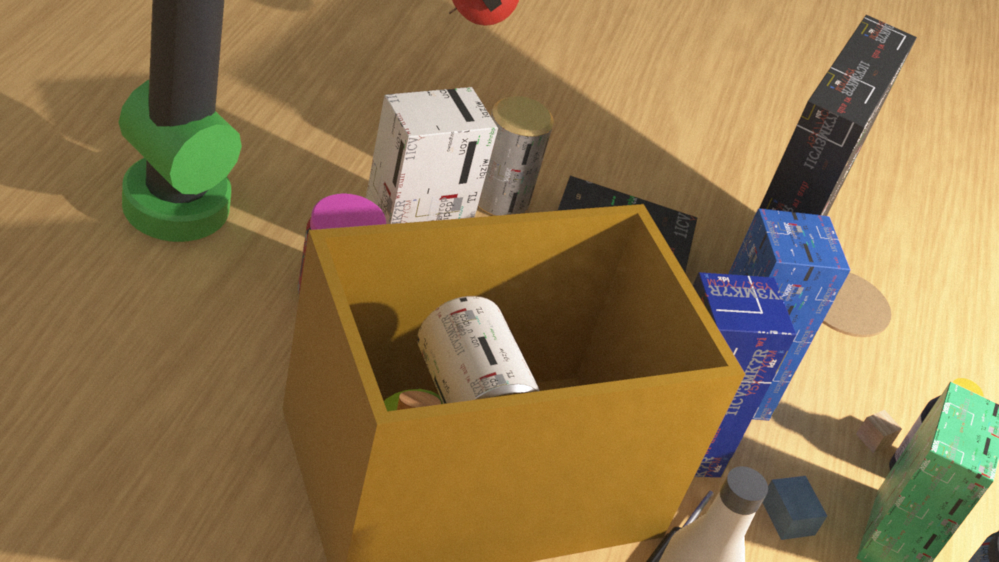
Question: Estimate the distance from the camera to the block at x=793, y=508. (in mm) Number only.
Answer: 1193

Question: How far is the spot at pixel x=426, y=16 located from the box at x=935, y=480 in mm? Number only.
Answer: 907

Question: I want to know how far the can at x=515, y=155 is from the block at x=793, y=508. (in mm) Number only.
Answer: 460

